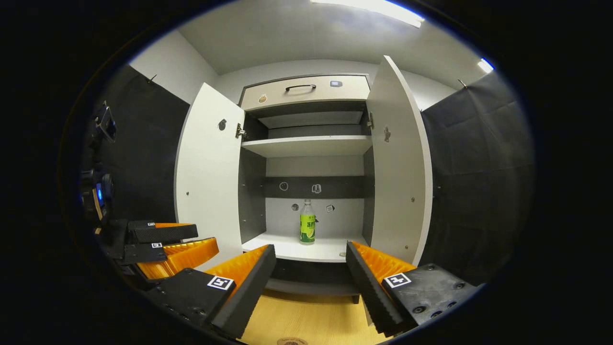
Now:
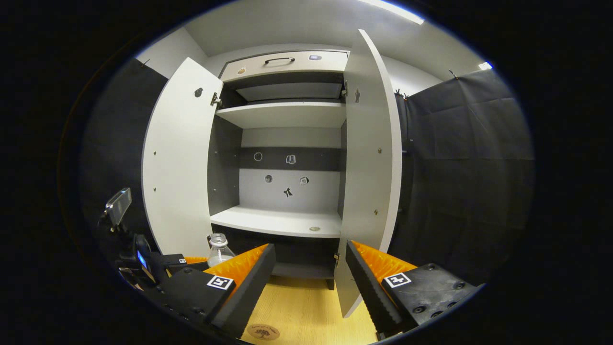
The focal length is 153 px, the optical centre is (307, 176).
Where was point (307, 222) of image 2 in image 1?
[334, 247]
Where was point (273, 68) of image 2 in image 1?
[295, 97]
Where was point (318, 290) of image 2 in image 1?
[343, 305]
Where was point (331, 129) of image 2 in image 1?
[354, 156]
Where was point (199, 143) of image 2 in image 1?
[228, 178]
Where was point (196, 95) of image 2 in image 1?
[220, 127]
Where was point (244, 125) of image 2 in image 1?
[267, 154]
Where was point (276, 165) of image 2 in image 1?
[301, 194]
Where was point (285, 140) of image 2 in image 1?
[310, 169]
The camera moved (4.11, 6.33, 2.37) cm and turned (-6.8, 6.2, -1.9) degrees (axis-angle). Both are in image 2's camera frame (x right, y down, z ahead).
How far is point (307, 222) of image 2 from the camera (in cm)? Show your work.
In image 1: (334, 247)
Lens distortion: too large to triangulate
Depth ≈ 53.3 cm
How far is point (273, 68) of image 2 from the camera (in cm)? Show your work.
In image 1: (295, 97)
Lens distortion: too large to triangulate
Depth ≈ 40.9 cm
